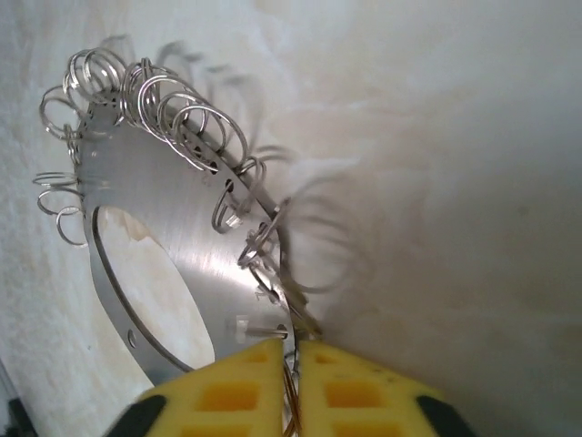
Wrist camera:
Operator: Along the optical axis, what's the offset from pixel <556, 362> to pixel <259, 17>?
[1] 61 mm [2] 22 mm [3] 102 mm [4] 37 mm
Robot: [4] 37 mm
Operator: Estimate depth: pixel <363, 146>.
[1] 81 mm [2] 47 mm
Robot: [1] 81 mm
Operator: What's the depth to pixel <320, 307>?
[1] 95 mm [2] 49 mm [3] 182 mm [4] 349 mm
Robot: [1] 95 mm
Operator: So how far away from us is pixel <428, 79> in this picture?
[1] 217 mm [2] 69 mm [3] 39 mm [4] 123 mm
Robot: [2] 69 mm
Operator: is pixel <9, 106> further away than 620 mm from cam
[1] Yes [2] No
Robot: [2] No
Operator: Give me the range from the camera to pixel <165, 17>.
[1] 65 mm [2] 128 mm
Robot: [2] 128 mm
